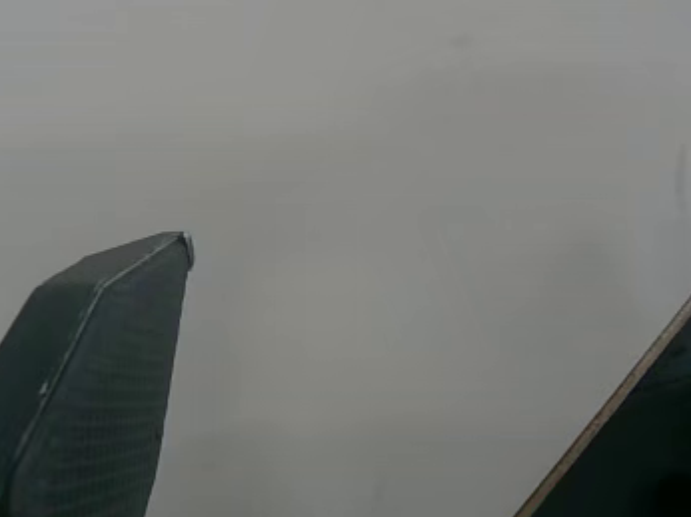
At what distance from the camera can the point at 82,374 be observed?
6.8 centimetres

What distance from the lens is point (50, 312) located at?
0.071 m

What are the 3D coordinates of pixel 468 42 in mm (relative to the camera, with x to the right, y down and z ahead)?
(23, -41, 147)

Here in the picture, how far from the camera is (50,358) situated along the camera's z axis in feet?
0.216

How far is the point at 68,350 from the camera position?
67 millimetres

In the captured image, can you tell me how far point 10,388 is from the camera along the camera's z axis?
6.4cm

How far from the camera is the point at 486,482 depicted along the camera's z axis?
0.108 meters

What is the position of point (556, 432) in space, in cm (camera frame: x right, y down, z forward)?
(2.9, 2.4, 11.1)

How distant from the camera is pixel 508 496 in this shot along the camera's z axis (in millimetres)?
108

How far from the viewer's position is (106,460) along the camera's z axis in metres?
0.073

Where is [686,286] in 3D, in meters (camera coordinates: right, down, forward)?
(0.052, 0.004, 0.120)

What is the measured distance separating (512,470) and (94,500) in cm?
6.0

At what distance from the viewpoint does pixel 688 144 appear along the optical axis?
0.131m
